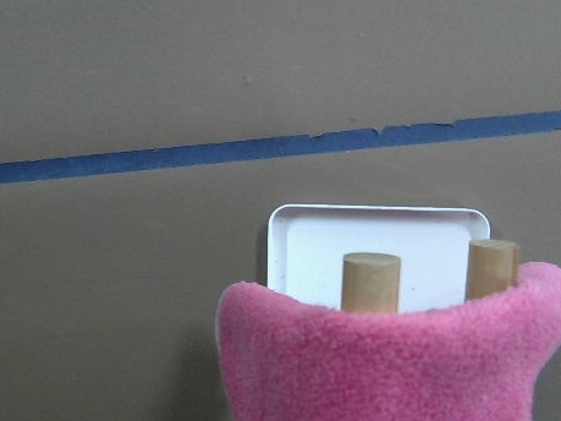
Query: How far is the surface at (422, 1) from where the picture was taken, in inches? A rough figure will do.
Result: 11 in
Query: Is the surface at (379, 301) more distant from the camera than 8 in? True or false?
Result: False
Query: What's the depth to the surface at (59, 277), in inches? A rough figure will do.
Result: 11 in
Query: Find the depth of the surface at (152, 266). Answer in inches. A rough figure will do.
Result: 11 in
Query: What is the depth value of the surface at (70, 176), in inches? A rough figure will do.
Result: 11 in
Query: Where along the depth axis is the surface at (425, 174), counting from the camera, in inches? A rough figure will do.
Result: 11 in
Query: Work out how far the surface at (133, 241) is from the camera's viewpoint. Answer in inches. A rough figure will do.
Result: 11 in
